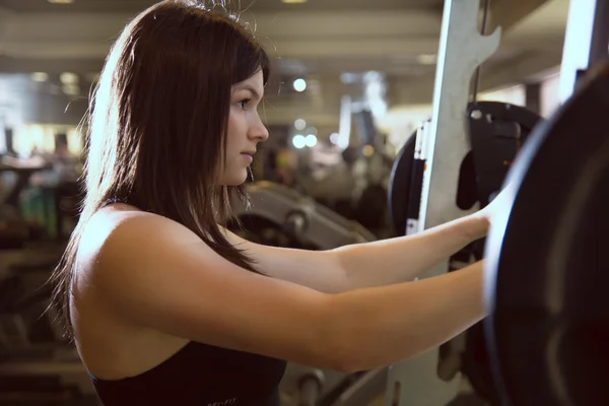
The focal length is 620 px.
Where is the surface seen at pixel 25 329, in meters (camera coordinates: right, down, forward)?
(-1.97, 0.89, 4.40)

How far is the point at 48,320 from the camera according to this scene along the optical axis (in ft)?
14.9

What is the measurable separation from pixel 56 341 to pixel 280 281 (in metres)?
3.91

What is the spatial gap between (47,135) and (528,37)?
1073 cm

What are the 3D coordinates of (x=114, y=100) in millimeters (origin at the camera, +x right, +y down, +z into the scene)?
(-281, -150, 920)

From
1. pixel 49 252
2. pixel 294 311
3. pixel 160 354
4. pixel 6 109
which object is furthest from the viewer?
pixel 6 109

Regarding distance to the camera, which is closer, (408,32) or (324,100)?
(408,32)

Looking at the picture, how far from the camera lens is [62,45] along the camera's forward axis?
294 inches

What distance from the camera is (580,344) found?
1.52ft

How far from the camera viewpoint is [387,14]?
7.04m

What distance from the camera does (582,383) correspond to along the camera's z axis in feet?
1.52

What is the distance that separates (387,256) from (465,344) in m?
0.49

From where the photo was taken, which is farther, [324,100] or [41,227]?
[324,100]

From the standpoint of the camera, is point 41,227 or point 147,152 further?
point 41,227

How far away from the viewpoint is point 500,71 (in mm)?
10086

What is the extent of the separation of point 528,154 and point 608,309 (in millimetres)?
127

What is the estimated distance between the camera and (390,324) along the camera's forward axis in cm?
66

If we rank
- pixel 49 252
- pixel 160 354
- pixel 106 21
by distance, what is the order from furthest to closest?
pixel 106 21 → pixel 49 252 → pixel 160 354

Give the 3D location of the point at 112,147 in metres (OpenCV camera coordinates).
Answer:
(-0.29, -0.08, 0.92)

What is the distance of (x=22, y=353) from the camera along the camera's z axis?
3707mm

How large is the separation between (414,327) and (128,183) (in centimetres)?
47

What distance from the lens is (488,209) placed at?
41.6 inches

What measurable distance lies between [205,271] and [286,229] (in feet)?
9.40
